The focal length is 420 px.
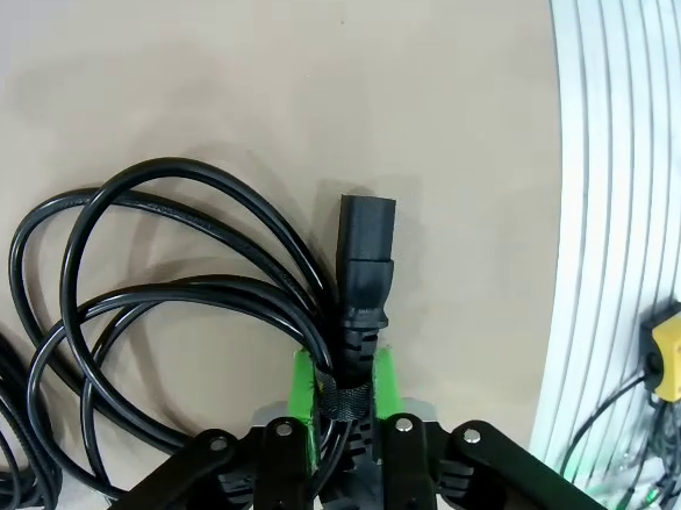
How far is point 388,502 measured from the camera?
78mm

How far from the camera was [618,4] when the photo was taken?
275mm

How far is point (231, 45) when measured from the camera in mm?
127

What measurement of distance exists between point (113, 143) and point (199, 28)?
0.049 metres

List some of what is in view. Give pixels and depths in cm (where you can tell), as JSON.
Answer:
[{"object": "moulded black plug", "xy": [366, 244], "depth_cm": 12.6}, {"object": "narrow black strap", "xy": [344, 406], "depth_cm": 13.3}, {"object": "loosely coiled black power cable", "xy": [350, 331]}]

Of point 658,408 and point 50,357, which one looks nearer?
point 50,357

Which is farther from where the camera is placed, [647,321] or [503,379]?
[647,321]

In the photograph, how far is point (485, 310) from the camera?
16.2 cm

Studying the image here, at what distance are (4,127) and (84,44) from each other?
0.149 ft

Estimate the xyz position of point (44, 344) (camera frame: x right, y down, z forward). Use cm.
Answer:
(-11.2, 3.3, 13.0)

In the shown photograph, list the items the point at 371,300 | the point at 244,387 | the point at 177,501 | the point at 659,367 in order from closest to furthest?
the point at 177,501 < the point at 371,300 < the point at 244,387 < the point at 659,367

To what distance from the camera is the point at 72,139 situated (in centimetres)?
12.6

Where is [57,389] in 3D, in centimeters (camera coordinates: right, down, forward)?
(-12.2, 5.7, 14.7)

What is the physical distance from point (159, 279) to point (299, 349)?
2.27 inches

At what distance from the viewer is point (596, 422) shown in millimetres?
388

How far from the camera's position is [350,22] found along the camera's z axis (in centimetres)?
12.9

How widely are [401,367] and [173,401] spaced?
0.094 metres

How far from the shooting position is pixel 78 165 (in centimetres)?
12.8
